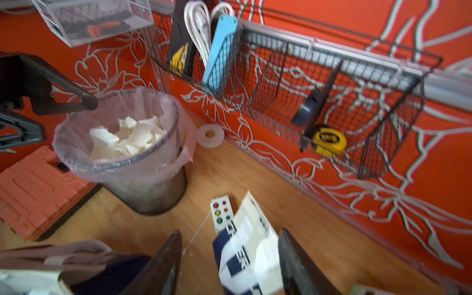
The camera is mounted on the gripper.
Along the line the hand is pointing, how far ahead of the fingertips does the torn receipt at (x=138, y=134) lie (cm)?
29.7

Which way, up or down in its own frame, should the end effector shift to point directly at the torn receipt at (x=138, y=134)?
down

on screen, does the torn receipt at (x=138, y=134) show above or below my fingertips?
above

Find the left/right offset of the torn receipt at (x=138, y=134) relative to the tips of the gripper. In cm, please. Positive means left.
22.4

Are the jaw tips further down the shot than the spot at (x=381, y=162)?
yes

